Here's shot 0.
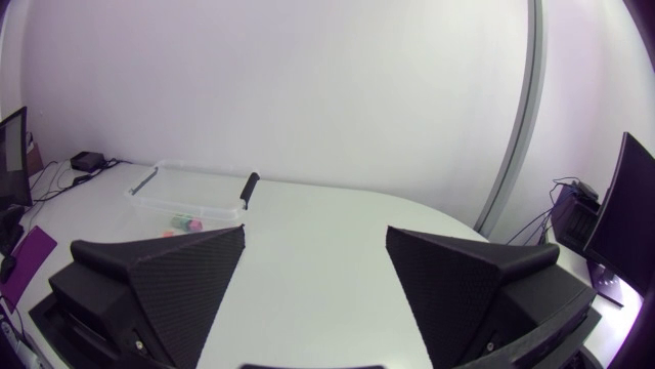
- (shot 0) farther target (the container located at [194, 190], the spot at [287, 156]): the spot at [287, 156]
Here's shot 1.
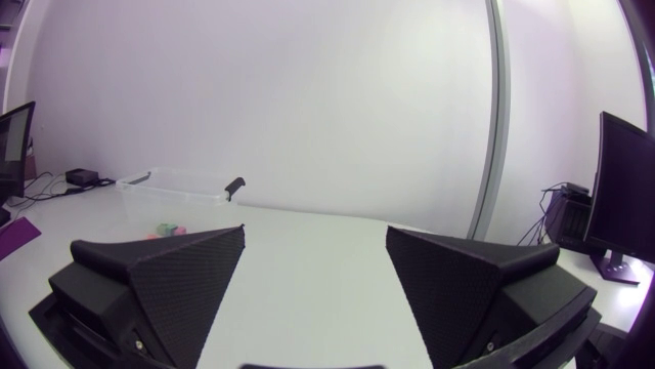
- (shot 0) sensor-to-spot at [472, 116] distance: 703 mm
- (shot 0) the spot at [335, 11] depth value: 576 mm
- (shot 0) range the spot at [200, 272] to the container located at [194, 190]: 565 mm
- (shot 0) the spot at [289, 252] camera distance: 536 mm
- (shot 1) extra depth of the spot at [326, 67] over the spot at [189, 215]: 347 mm
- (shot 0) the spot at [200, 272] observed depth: 64 mm
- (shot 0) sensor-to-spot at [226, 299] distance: 390 mm
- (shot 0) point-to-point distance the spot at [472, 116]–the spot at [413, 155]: 278 mm
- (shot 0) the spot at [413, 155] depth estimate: 790 mm
